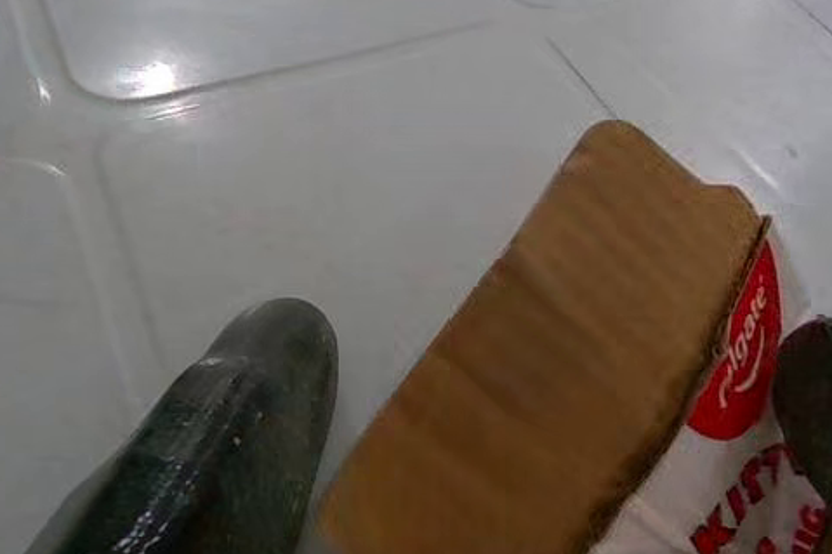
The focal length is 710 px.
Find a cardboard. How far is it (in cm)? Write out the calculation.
Location: (542, 403)
Edges: (436, 337), (649, 467)
Apparent size = sqrt((649 - 436)**2 + (467 - 337)**2) = 250 px
True size ~ 3.6 cm
Distance from the camera = focal length * true size / apparent size = 710 * 3.6 / 250 = 10.2 cm
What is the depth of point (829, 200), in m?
0.17
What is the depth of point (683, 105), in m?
0.18
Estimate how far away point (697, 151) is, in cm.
16.8
